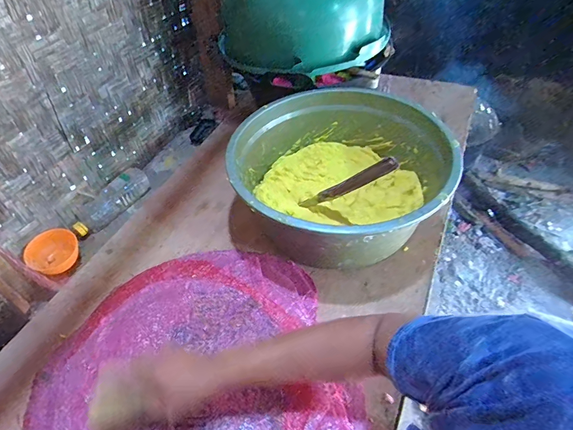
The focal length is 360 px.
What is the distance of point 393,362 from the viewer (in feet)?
1.267

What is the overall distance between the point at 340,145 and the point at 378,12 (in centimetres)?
30.6

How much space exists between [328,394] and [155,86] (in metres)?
0.907

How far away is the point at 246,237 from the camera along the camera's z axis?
2.511ft

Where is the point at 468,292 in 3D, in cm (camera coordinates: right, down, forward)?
(85.3, 36.9, 178.0)

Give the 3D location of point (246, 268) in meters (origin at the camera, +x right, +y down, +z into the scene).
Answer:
(-0.079, 0.104, 0.698)

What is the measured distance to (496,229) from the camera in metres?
2.056

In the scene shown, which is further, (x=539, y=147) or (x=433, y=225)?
(x=539, y=147)

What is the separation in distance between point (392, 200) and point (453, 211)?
146.4 cm

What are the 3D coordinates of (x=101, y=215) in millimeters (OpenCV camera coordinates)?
(-472, 1, 887)

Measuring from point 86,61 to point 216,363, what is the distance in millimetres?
736

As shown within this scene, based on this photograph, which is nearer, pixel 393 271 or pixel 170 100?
pixel 393 271

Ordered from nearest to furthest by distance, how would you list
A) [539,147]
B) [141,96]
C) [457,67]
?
[141,96] → [539,147] → [457,67]

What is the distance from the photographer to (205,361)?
0.479m

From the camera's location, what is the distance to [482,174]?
7.047 ft

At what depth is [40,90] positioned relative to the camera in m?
0.717

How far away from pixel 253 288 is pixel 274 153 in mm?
362

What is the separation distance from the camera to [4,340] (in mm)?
631

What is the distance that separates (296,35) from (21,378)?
34.54 inches

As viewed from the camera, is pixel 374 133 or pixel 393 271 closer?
pixel 393 271

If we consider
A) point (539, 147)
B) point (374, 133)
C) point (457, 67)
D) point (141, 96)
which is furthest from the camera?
point (457, 67)

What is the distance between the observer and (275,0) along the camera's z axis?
2.720 ft

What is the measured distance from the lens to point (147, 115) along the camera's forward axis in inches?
40.39
